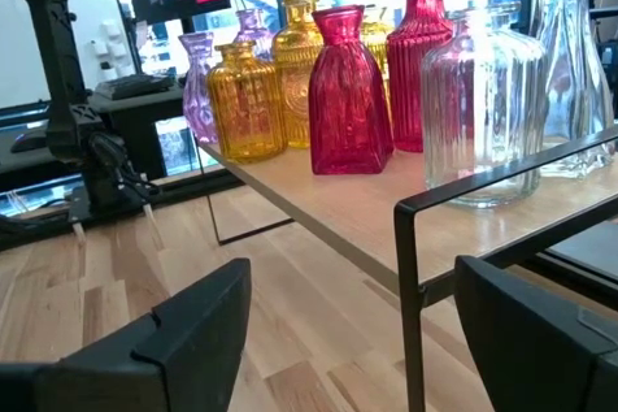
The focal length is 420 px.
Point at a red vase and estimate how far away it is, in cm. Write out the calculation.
Pixel: (351, 147)
Edge pixels: (345, 7), (352, 173)
Span in pixels = sqrt((352 - 345)**2 + (173 - 7)**2) = 166 px
Actual span ~ 11.1 cm
Depth = focal length * actual span / span in pixels = 420 * 11.1 / 166 = 28.1 cm
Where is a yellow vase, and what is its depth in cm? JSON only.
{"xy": [299, 40], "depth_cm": 35.4}
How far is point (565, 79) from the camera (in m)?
0.230
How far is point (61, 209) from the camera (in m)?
0.720
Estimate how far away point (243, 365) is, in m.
0.344
